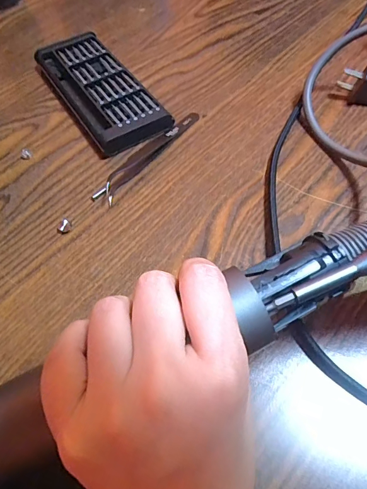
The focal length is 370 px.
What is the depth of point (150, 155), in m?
0.290
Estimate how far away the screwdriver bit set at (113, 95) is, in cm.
32.9
